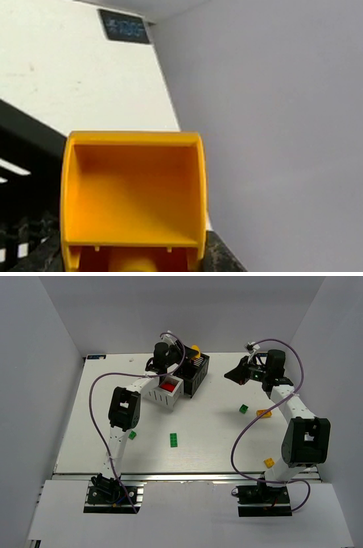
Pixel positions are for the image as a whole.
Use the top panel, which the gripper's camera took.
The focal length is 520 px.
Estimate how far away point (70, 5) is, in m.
0.490
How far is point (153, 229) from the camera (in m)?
0.121
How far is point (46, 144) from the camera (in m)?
0.194
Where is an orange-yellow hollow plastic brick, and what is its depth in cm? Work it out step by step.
Pixel: (135, 208)
Endpoints: (62, 239), (205, 239)
Apparent span = 205 − 62 = 143 px
Real span ≈ 3.3 cm
Distance from the camera = focal length × real span ÷ apparent span = 520 × 3.3 ÷ 143 = 12.0 cm
